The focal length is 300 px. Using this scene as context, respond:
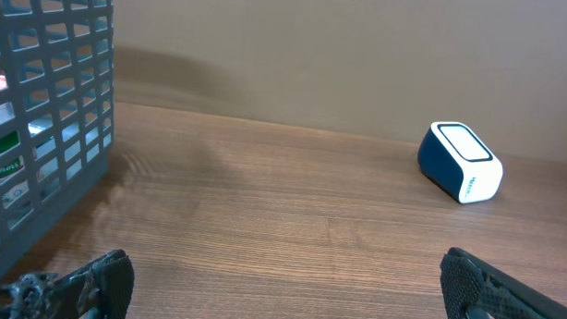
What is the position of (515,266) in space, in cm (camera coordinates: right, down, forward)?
(28.2, 13.0, 35.5)

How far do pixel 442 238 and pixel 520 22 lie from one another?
426 mm

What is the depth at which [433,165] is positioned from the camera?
491 millimetres

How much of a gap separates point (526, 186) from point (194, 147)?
0.60 m

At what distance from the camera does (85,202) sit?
0.35 metres

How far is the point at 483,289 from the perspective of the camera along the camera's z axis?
7.1 centimetres

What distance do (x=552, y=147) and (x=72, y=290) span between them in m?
0.87

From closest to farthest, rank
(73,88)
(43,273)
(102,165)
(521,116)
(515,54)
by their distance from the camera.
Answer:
(43,273)
(73,88)
(102,165)
(515,54)
(521,116)

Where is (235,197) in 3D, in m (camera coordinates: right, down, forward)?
(-0.062, 0.050, 0.397)

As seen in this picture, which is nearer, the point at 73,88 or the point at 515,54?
the point at 73,88

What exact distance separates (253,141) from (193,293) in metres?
0.31

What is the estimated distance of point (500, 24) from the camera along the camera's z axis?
0.52 meters

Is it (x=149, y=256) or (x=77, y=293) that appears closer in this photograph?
(x=77, y=293)

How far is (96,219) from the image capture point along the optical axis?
32.9cm

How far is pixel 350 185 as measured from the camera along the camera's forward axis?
18.19 inches

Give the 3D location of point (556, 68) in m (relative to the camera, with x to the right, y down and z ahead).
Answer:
(0.522, -0.173, 0.557)

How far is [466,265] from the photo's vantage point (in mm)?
80

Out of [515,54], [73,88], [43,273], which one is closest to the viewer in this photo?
[43,273]

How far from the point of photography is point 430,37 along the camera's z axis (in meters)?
0.54

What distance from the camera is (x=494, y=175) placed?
45.0 cm

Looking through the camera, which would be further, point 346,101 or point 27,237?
point 346,101

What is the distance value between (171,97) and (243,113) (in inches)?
5.81

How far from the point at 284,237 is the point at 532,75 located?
1.918 ft
